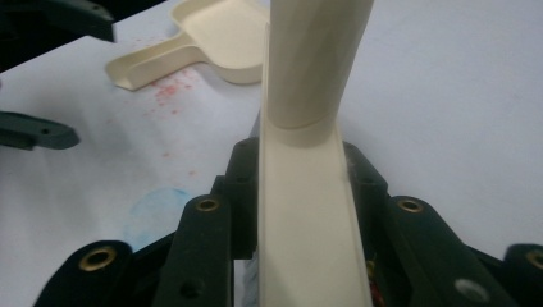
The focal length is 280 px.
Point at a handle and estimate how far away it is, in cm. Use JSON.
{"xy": [135, 69], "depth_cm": 24.8}
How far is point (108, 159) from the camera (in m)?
0.21
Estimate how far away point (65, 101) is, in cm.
26.4
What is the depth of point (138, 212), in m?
0.18
